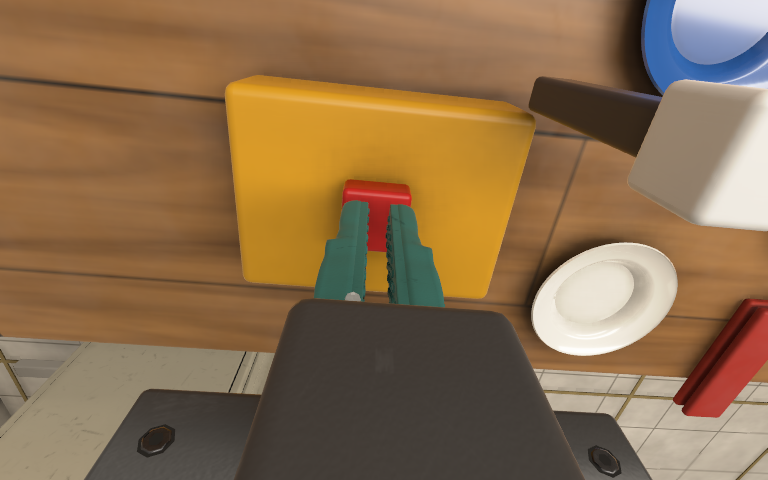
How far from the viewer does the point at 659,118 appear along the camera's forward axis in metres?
0.090

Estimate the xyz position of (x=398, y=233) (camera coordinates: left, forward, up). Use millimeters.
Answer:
(-6, 140, 2)

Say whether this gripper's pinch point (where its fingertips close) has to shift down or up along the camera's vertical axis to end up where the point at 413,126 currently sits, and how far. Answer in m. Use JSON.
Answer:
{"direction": "up", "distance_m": 0.048}

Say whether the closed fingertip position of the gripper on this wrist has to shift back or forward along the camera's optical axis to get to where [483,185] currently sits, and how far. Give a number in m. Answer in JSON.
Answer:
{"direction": "forward", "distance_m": 0.033}

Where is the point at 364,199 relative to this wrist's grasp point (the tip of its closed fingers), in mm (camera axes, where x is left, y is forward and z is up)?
(7, 18, 11)

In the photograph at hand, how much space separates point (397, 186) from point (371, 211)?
20 millimetres

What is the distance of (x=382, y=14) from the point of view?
0.672 feet

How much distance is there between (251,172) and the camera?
0.643 ft

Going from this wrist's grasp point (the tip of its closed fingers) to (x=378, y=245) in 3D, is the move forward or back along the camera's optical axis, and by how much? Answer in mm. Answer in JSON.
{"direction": "forward", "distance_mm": 31}

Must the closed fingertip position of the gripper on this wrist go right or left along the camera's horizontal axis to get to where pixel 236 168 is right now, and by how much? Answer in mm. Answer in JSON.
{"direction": "left", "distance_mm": 76}

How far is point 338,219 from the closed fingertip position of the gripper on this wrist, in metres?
0.048

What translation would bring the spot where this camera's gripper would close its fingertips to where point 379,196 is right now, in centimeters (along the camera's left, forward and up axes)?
(-0.1, 1.7, 1.3)

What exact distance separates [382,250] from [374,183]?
0.120ft

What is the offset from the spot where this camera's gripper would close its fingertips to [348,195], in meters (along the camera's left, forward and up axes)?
(0.015, 0.016, 0.013)

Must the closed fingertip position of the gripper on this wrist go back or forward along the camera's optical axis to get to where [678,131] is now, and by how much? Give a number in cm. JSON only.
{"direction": "back", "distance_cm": 8.4}

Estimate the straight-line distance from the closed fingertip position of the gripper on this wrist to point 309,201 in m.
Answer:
0.055

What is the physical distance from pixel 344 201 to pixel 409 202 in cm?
3.3

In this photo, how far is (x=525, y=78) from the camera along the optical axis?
8.74 inches

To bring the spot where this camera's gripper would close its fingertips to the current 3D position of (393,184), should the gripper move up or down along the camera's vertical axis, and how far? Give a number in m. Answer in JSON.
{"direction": "up", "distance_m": 0.020}

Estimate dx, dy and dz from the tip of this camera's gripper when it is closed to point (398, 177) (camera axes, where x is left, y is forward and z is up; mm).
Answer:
(-11, 30, 24)
